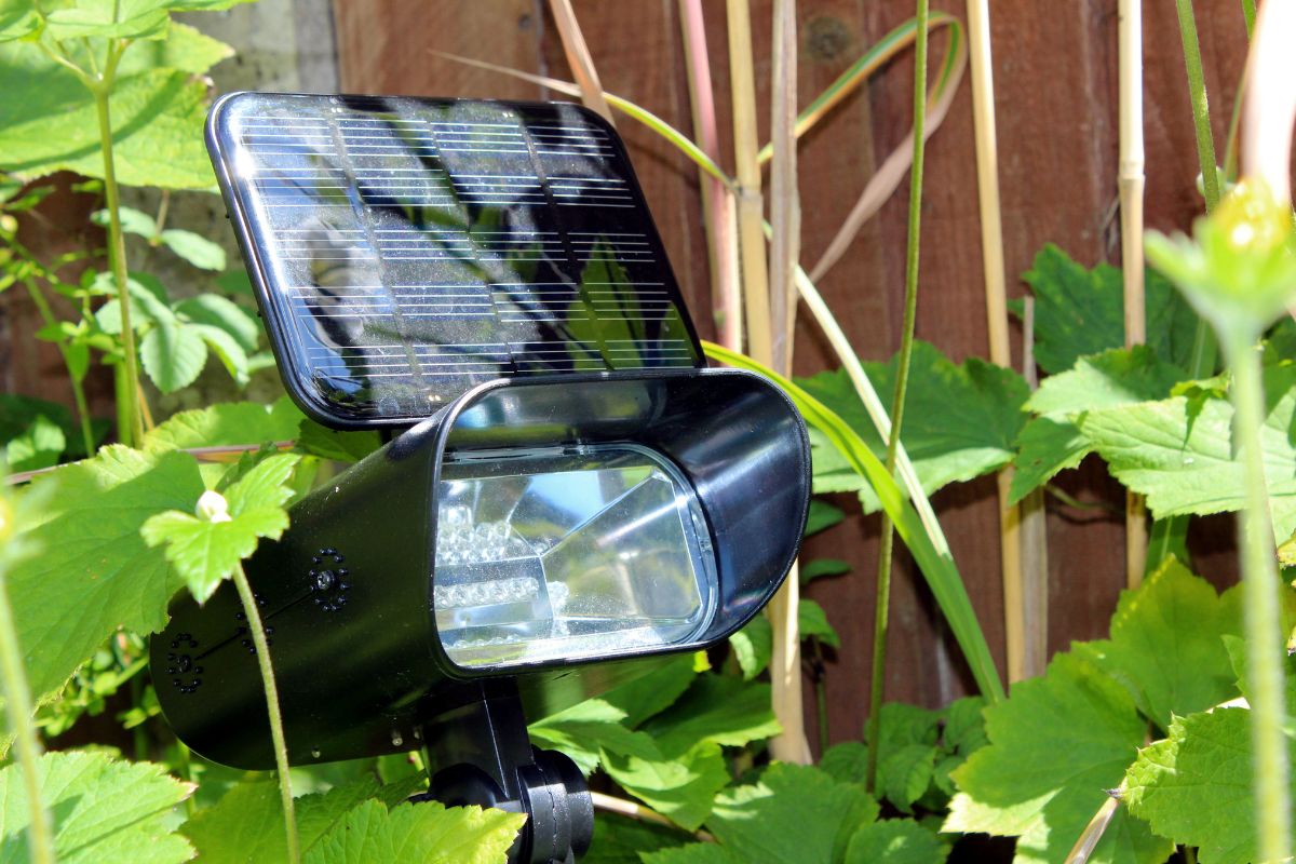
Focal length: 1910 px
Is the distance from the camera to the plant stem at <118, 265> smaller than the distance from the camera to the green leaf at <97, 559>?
No
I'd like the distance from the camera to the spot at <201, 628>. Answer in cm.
Looks like 48.6 centimetres.
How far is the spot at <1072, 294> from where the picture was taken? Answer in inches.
Roughly 26.2 inches.
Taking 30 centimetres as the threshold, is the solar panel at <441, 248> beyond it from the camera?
Yes
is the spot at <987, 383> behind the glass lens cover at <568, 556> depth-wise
Yes
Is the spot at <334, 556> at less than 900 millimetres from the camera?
Yes
